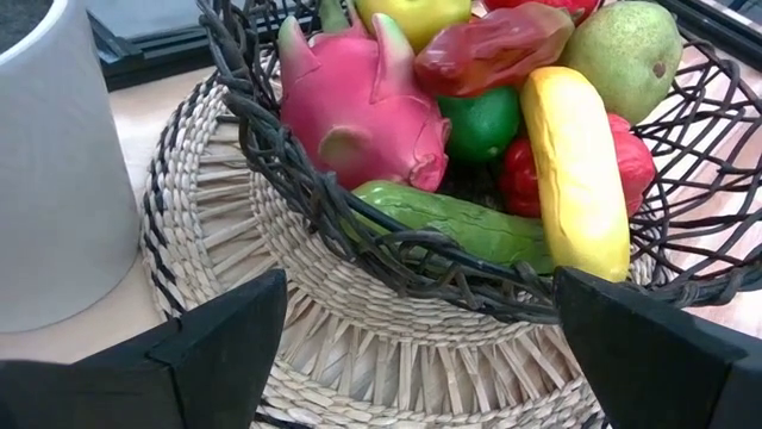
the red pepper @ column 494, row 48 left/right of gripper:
Right.
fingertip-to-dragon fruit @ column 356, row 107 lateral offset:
Left 2.4 cm.
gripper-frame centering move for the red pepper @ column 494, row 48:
Right 4.5 cm and up 7.0 cm.
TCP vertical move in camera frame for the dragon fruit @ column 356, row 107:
Up.
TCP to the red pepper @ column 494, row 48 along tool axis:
11.5 cm.
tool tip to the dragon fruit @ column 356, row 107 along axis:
9.1 cm.
